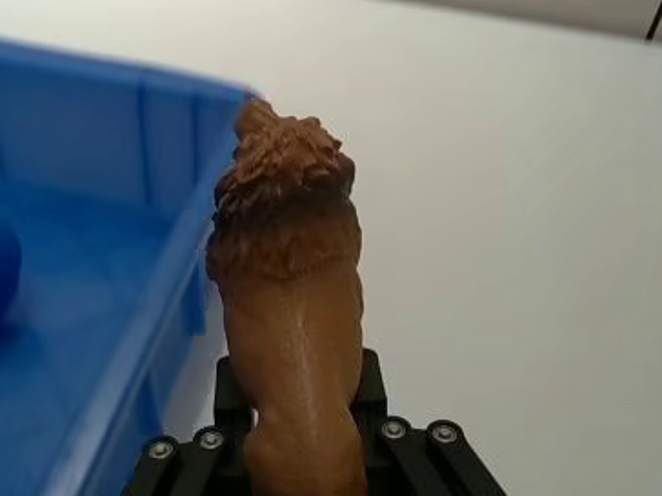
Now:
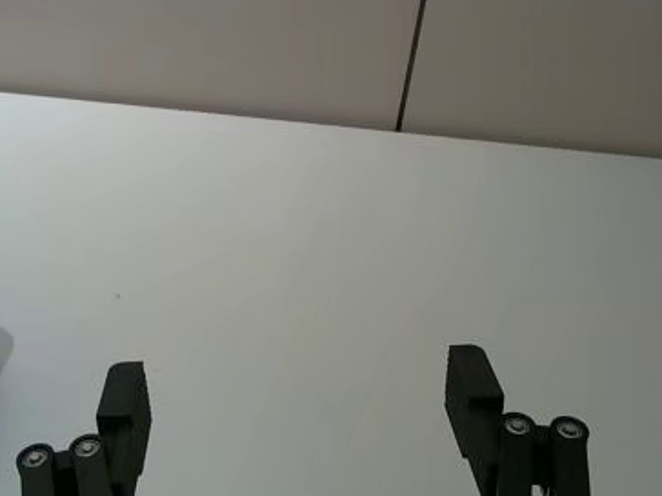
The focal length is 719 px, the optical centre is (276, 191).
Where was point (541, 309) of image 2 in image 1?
out of view
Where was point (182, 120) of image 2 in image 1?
[412, 12]
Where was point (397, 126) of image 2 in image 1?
[650, 32]
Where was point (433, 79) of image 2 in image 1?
out of view
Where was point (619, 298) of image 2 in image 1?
out of view
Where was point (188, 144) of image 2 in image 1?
[421, 37]
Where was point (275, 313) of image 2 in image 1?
[541, 224]
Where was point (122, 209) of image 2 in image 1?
[361, 100]
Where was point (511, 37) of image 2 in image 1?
out of view
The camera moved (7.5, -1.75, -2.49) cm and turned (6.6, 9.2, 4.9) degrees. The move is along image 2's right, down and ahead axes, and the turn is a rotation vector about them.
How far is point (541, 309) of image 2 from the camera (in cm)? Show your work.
In image 1: out of view, so can't triangulate
Depth by eye ≈ 40.6 cm
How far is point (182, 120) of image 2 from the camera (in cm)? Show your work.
In image 1: (412, 12)
Lens distortion: small
Corrected for the turn = (412, 12) rotated by (-6.6, -9.2, -4.9) degrees = (282, 94)
Disparity in x = 282 − 182 = 100 px
Pixels from centre = 282 − 276 = 6 px
Depth = (focal length × move right − pixels from centre × move ahead) / disparity = (719 × 7.5 − 6 × (-2.49)) / 100 = (5392.5 − (-14.94)) / 100 = 5407.44 / 100 = 54.1 cm
